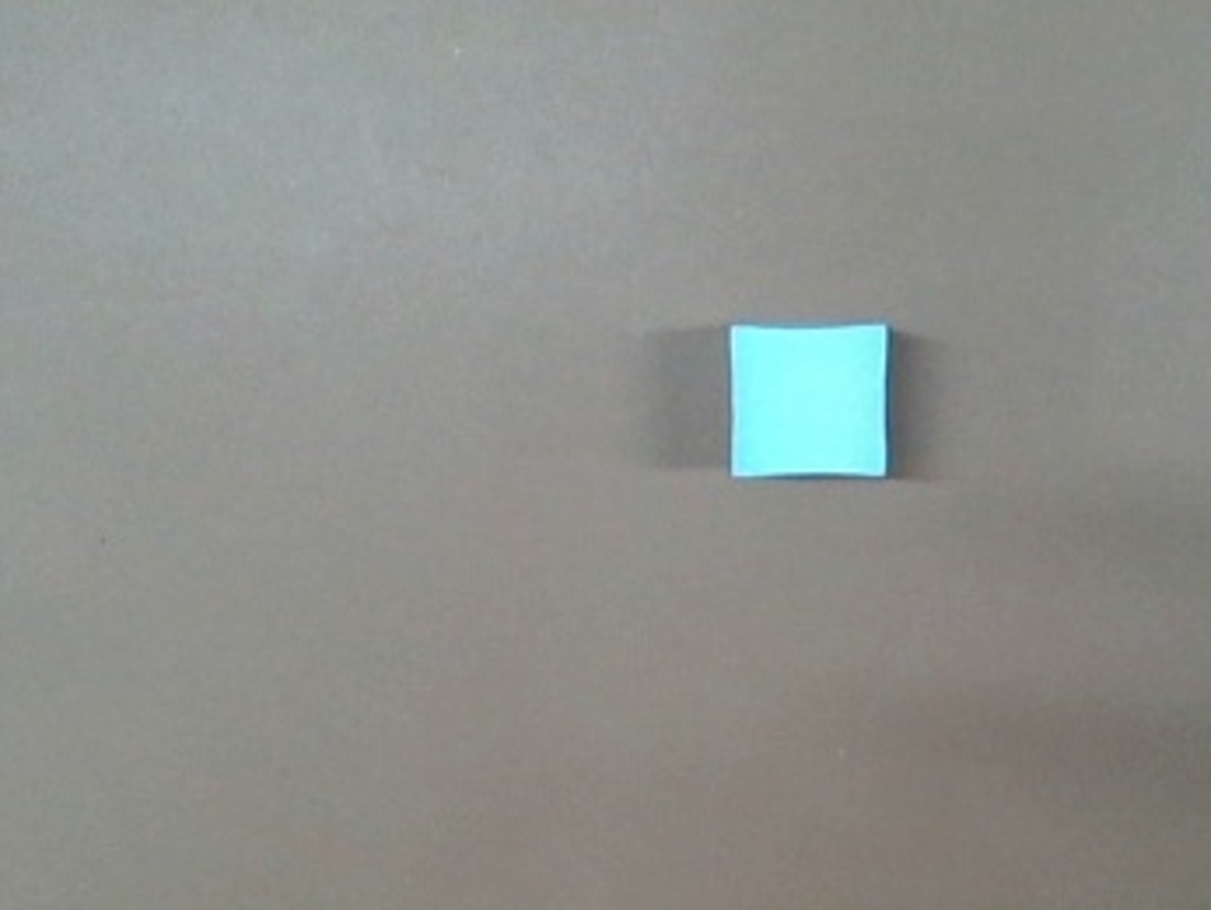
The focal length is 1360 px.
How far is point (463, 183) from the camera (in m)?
0.583
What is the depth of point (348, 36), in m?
0.572
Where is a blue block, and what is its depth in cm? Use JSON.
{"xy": [806, 383], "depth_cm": 53.5}
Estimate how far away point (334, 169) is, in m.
0.585
